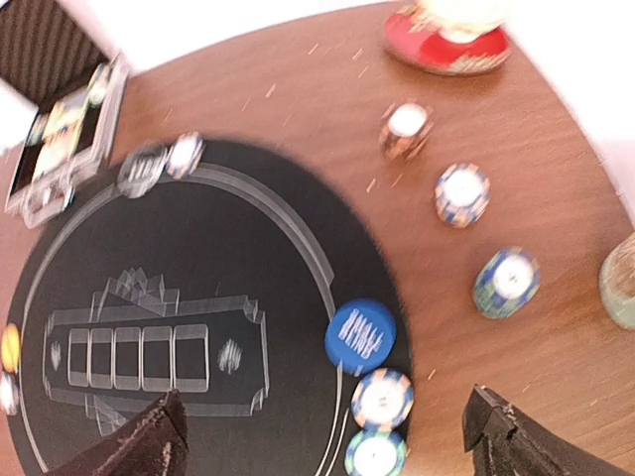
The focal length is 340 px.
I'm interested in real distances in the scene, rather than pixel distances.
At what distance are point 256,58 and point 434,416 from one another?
439 millimetres

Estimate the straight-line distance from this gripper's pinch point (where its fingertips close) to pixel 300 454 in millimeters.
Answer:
158

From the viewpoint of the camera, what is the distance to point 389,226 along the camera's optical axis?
0.271m

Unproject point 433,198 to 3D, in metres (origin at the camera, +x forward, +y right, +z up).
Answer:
(0.273, 0.093, 0.031)

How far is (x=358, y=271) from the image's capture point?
258 mm

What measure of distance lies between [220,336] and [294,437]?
9.8 cm

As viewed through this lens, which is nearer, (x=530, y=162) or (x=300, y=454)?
(x=300, y=454)

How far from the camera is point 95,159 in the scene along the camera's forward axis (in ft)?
1.122

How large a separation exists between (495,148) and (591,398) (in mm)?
237

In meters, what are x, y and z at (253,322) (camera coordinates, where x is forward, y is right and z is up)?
(0.255, -0.054, -0.068)

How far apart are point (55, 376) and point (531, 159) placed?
21.10 inches

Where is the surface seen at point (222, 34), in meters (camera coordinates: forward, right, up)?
(0.437, -0.153, 0.308)

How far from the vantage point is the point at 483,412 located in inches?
3.26

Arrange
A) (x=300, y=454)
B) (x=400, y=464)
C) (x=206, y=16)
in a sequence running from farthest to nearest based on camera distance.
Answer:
(x=206, y=16) → (x=300, y=454) → (x=400, y=464)

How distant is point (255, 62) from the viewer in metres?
0.390

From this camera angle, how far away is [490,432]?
0.253 feet

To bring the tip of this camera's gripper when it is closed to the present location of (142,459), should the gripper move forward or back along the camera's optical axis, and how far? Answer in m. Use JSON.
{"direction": "back", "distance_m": 0.026}

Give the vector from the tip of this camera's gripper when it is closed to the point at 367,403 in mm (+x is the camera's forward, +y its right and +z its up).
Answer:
(116, 29, -59)

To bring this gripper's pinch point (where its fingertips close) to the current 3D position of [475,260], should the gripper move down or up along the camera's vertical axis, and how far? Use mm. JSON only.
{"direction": "up", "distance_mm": 35}

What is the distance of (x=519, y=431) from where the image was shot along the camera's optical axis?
64 millimetres

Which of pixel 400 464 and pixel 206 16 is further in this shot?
pixel 206 16

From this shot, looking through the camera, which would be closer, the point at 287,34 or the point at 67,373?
the point at 67,373

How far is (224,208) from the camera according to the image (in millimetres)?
302

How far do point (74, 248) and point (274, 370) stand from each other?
28.1cm

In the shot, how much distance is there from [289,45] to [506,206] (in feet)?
1.089

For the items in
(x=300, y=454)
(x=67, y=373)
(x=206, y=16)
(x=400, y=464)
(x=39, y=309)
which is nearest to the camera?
(x=400, y=464)

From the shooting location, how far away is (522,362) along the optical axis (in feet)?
0.686
